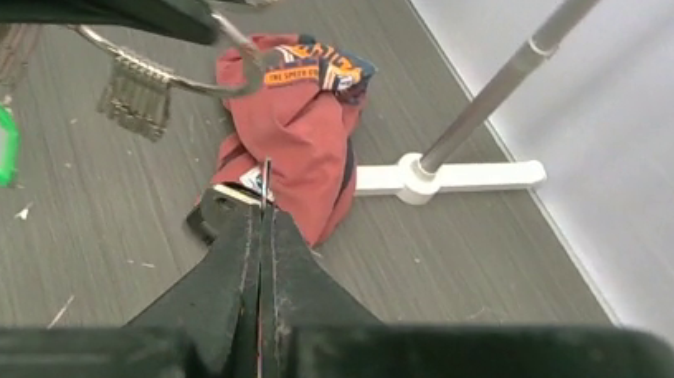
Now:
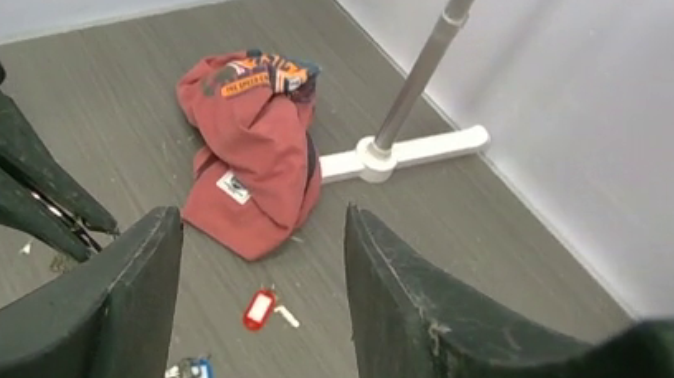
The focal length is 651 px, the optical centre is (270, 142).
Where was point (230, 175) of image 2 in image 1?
[256, 172]
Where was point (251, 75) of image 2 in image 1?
[300, 66]
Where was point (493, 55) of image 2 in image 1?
[568, 88]
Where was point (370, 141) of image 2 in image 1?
[416, 158]
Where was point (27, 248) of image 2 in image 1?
[24, 212]
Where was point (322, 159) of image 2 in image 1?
[360, 169]
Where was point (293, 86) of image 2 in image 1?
[343, 86]
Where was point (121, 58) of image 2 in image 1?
hidden
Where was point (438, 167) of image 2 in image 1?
[483, 199]
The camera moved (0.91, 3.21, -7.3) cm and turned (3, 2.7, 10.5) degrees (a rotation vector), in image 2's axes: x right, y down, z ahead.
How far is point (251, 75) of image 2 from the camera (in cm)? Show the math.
Same point in image 1: (300, 66)
Lens distortion: small
With the camera's turn undone = (300, 66) rotated by (-3, -2.7, -10.5) degrees = (258, 99)
Parallax in y = 99 - 75 = 24 px
Pixels from centre = 99 - 142 = -43 px
Depth = (focal length × move down - pixels from centre × move ahead) / parallax = (651 × 3.21 - (-43) × (-7.3)) / 24 = (2089.71 - 313.9) / 24 = 1775.81 / 24 = 74.0 cm
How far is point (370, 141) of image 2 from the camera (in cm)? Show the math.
Same point in image 1: (416, 158)
Lens distortion: small
With the camera's turn undone = (416, 158) rotated by (-3, -2.7, -10.5) degrees = (388, 168)
Parallax in y = 168 - 141 = 27 px
Pixels from centre = 168 - 142 = 26 px
Depth = (focal length × move down - pixels from centre × move ahead) / parallax = (651 × 3.21 - 26 × (-7.3)) / 27 = (2089.71 - (-189.8)) / 27 = 2279.51 / 27 = 84.4 cm
